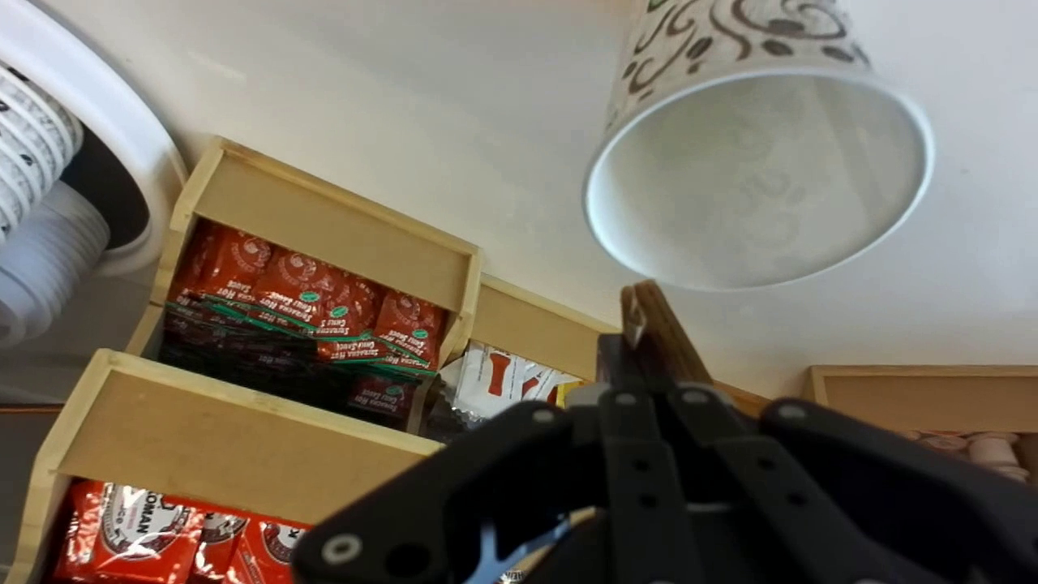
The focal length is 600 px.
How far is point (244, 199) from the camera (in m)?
0.32
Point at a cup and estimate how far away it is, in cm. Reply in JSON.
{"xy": [762, 163], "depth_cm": 19.1}
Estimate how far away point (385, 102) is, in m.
0.30
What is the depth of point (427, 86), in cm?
28.6
